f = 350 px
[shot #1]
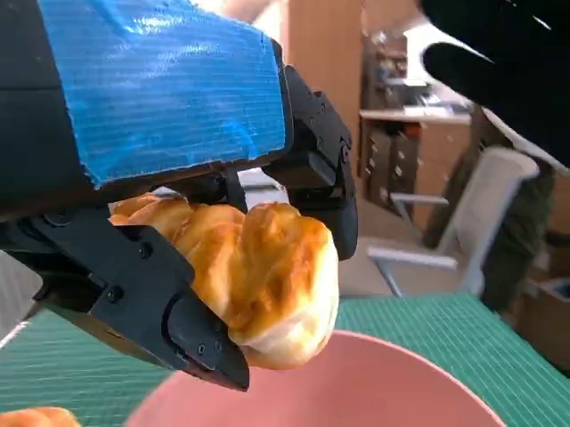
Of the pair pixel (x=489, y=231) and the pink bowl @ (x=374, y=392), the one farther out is pixel (x=489, y=231).
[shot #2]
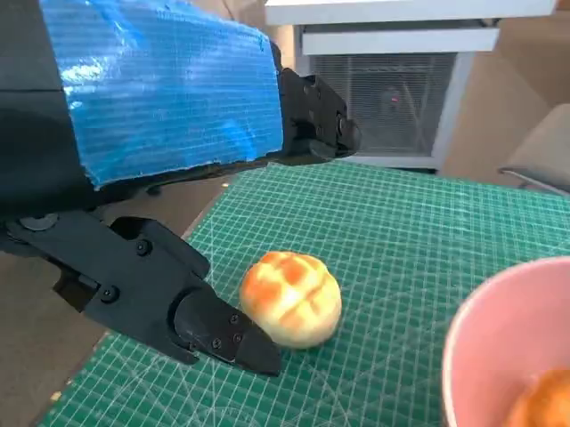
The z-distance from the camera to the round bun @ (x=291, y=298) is 24.6 cm.
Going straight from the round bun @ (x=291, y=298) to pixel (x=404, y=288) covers 11.2 cm.
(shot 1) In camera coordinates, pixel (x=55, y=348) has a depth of 38.0 cm.
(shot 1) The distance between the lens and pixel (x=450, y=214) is 130.9 cm.
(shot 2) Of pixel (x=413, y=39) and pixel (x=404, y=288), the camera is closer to pixel (x=404, y=288).
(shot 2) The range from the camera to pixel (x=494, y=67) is 248.7 cm.
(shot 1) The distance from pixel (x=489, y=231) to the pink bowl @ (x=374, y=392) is 73.2 cm.
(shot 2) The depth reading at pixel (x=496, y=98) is 214.6 cm.
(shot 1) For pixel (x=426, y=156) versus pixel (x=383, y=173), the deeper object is pixel (x=383, y=173).
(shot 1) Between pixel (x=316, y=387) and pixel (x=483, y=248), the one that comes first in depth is pixel (x=316, y=387).
